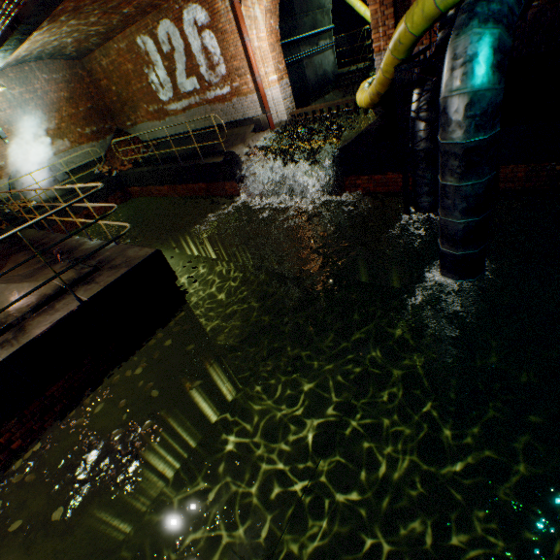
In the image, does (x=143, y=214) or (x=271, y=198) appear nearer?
(x=271, y=198)

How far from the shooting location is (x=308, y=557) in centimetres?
572

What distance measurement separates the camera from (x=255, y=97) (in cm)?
1063

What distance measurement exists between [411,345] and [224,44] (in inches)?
429

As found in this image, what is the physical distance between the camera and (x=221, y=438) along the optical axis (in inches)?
289

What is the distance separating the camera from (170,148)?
14.1m

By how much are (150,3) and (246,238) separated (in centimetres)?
803

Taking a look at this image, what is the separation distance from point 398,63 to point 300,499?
28.0 feet

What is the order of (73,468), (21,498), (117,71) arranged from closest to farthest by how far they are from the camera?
(21,498) → (73,468) → (117,71)

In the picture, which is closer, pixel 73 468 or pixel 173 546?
pixel 73 468

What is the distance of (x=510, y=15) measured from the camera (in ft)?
10.2

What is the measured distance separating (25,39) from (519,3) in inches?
434

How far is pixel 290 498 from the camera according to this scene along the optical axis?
6425 millimetres

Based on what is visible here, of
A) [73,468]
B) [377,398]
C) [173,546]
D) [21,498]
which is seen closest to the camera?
[21,498]

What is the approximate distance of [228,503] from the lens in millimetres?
6500

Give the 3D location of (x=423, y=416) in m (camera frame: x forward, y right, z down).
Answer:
(7.09, 3.35, 3.19)

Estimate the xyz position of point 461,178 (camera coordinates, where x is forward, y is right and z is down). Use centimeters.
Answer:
(365, 217, -121)

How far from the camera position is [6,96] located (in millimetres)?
12952

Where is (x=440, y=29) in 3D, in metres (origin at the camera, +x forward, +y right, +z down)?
(5.93, 3.08, -4.79)

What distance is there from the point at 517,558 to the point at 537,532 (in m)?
0.57

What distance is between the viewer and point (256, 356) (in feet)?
31.7

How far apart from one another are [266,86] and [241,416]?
9885mm

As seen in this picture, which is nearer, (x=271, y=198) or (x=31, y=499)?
(x=31, y=499)
